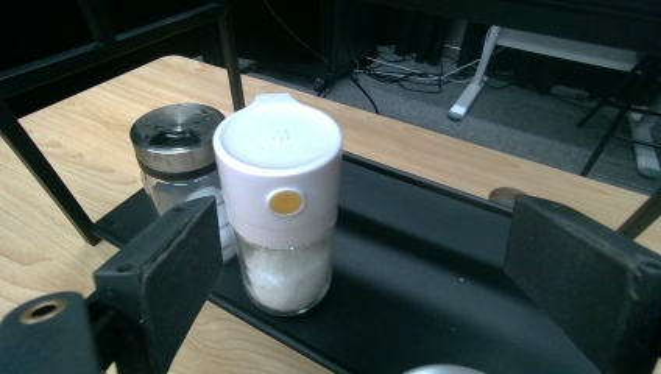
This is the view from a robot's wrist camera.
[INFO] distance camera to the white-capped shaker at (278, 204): 14.7 cm
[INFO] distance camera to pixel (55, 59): 21.2 cm
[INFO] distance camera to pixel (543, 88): 189.9 cm
